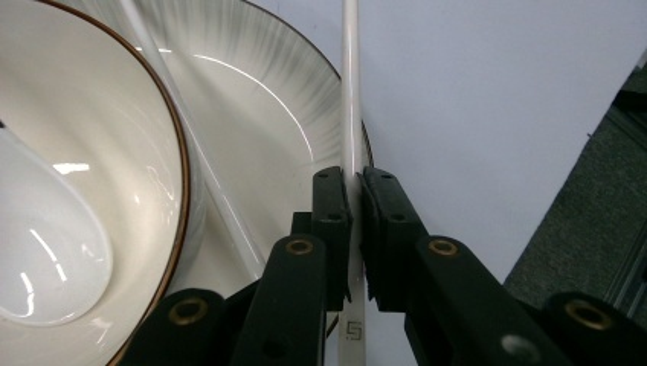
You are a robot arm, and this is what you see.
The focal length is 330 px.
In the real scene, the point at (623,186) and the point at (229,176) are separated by 118 centimeters, point to point.
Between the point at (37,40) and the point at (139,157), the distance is 5 centimeters.
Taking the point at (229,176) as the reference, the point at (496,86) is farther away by 4 centimeters.
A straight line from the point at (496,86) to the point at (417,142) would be 6 centimeters long.
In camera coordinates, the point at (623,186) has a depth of 93 centimeters.
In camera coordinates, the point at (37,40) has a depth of 10 centimeters.
